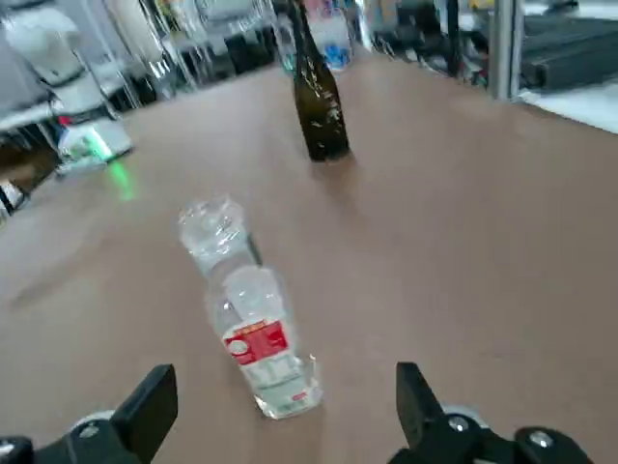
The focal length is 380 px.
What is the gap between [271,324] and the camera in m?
0.246

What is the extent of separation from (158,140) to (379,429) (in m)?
1.138

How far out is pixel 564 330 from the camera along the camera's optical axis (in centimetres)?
32.5

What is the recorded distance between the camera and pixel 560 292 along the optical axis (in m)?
0.357

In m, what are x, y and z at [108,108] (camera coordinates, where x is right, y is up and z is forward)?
(-0.600, 0.372, 1.104)

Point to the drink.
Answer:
[253,333]

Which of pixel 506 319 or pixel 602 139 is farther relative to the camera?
pixel 602 139

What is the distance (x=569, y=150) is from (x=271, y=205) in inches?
18.35

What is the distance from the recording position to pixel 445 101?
0.840 meters

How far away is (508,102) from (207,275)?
2.487ft

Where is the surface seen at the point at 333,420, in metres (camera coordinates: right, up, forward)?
(0.020, -0.156, 0.312)

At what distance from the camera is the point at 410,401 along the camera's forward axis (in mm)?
116

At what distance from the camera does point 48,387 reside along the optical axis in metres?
0.427

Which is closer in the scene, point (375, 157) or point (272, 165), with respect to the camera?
point (375, 157)

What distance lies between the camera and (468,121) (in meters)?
0.721

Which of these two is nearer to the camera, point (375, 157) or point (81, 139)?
point (375, 157)

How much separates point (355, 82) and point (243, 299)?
107.3 centimetres

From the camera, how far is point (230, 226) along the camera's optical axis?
0.748 feet
